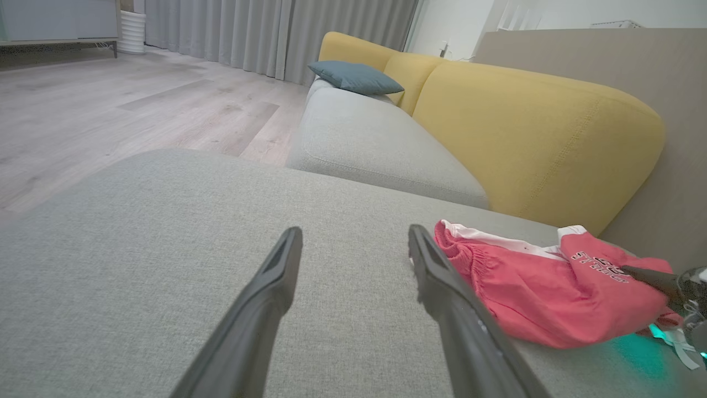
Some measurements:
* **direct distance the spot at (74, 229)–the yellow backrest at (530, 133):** 35.3 in
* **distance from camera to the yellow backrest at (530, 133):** 27.8 in
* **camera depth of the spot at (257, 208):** 12.9 in
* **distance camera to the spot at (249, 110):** 75.7 in
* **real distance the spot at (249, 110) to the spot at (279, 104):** 18.5 in
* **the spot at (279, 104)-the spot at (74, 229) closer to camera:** The spot at (74, 229)
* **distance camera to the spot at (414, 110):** 63.6 in
